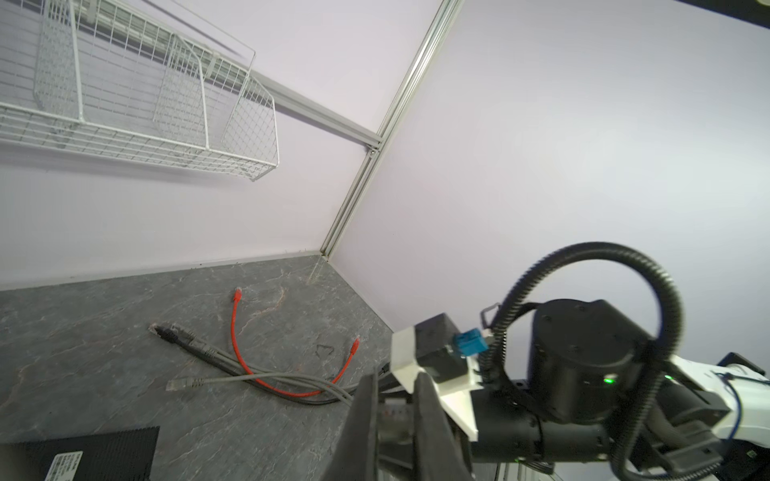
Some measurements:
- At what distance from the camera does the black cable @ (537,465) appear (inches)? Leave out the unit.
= 8.4
